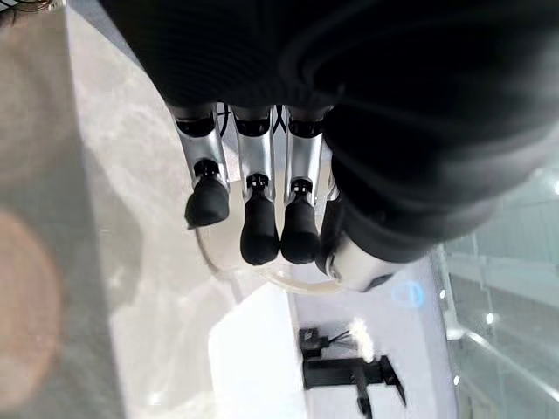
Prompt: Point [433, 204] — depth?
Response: Along the camera's viewing axis, point [433, 204] is 7.0 cm out.

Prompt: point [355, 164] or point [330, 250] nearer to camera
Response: Comparing point [355, 164] and point [330, 250], the smaller distance from the camera belongs to point [355, 164].

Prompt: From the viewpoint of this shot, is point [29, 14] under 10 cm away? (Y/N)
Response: N

